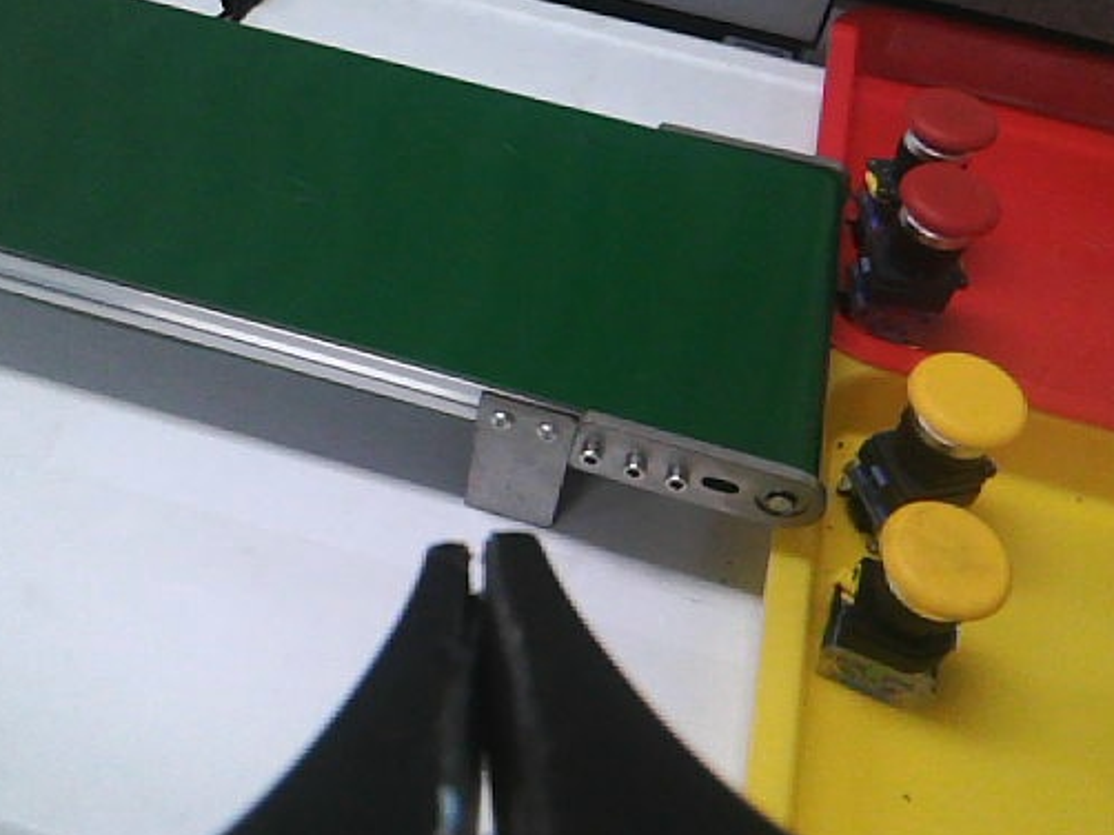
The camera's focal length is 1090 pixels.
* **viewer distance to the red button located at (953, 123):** 44.8 centimeters
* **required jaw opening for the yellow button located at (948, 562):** 3.5 centimeters
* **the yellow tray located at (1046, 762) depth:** 35.9 centimeters
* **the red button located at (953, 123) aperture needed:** 3.5 centimeters
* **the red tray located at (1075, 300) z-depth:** 49.4 centimeters
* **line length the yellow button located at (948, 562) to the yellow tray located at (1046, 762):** 9.6 centimeters
